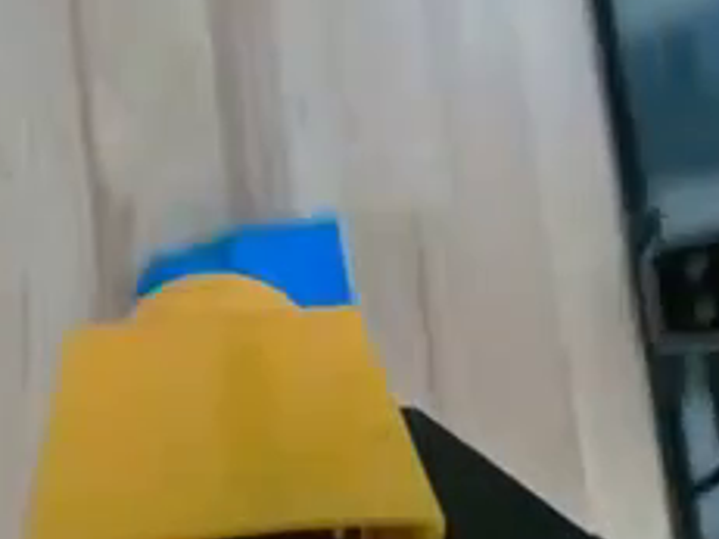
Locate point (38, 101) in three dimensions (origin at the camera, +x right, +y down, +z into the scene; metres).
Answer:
(-0.091, -0.048, 0.279)

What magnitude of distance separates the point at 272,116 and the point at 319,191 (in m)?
0.03

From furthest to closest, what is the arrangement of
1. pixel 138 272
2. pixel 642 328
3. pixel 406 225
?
1. pixel 642 328
2. pixel 406 225
3. pixel 138 272

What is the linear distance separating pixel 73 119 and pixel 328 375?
0.21 meters

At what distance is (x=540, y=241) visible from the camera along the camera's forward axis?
0.40 meters

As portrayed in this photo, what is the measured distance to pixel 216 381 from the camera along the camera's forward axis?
97 millimetres

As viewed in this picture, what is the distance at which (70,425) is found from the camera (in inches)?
3.67

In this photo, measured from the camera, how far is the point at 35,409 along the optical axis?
0.27 m

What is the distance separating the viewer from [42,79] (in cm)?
28.0

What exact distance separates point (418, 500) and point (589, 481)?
0.34m

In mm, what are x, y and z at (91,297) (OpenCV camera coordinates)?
(-77, 8, 282)

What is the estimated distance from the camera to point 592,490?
1.320ft

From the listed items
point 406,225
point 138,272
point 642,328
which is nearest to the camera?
point 138,272

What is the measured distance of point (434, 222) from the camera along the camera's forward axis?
36.7cm

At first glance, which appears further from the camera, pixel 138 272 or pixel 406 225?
pixel 406 225

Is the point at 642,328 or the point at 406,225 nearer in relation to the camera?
the point at 406,225

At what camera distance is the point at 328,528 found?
75mm

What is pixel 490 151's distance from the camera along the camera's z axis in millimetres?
388

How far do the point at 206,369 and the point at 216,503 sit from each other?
0.02 metres

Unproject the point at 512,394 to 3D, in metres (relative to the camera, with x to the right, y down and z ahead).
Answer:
(0.055, 0.046, 0.381)

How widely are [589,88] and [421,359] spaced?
0.15 metres

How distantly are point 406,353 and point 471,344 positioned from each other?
3.1 cm
